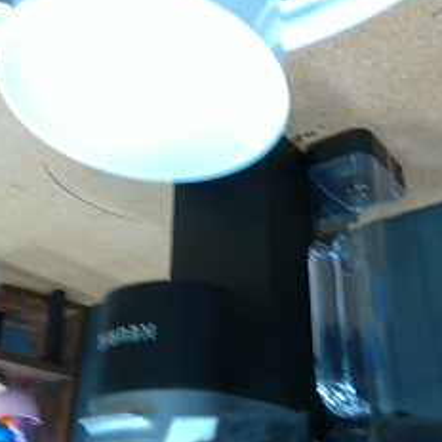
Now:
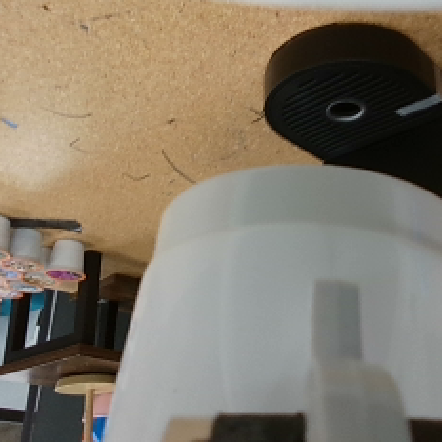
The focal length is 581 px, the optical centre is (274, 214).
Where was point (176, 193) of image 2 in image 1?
[55, 202]
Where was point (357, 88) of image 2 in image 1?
hidden
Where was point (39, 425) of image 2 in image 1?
out of view
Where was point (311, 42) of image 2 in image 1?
hidden
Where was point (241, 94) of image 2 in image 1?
hidden
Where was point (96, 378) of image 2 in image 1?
out of view
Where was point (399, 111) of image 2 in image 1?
hidden
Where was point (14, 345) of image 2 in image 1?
out of view
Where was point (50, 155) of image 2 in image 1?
out of view
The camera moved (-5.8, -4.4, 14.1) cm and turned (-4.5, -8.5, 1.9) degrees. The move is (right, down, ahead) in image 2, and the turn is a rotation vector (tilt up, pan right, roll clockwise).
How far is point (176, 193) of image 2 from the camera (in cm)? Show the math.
Same point in image 1: (55, 202)
Lens distortion: small
With the camera's turn undone = (55, 202) rotated by (4.5, 8.5, -1.9) degrees = (147, 163)
Disparity in y = 163 - 193 = -30 px
Pixels from centre = 163 - 214 = -51 px
Depth = (focal length * move down - pixels from centre * move ahead) / disparity = (581 * (-4.4) - (-51) * 14.1) / (-30) = (-2556.4 - (-719.1)) / (-30) = -1837.3 / (-30) = 61.2 cm
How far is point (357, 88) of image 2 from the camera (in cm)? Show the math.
Same point in image 1: hidden, so can't triangulate
Depth ≈ 39.2 cm
